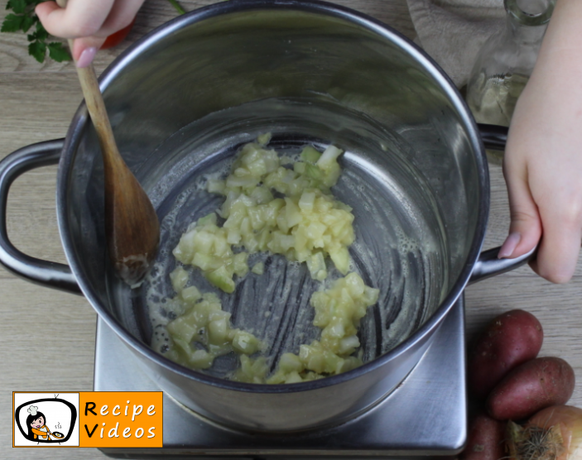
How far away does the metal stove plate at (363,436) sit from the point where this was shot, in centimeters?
57.0 cm
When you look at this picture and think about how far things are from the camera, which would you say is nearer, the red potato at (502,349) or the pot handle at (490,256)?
the pot handle
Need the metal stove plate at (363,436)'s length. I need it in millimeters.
246 mm
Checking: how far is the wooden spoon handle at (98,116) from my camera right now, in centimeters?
53.5 cm
